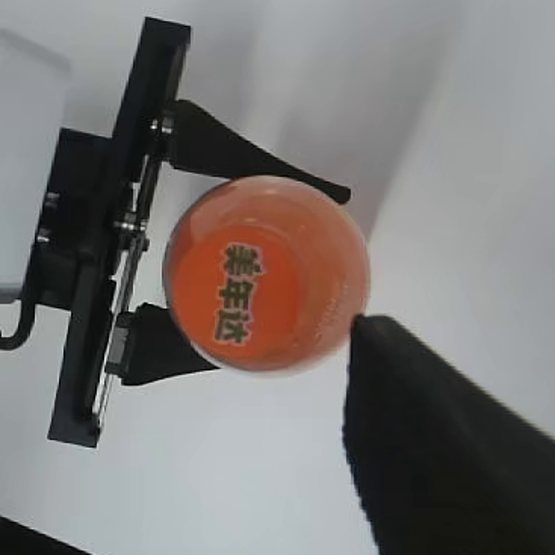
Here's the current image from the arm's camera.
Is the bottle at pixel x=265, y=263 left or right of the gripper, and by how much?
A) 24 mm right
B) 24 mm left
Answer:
A
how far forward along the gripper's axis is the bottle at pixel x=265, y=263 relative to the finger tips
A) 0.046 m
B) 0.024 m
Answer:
A
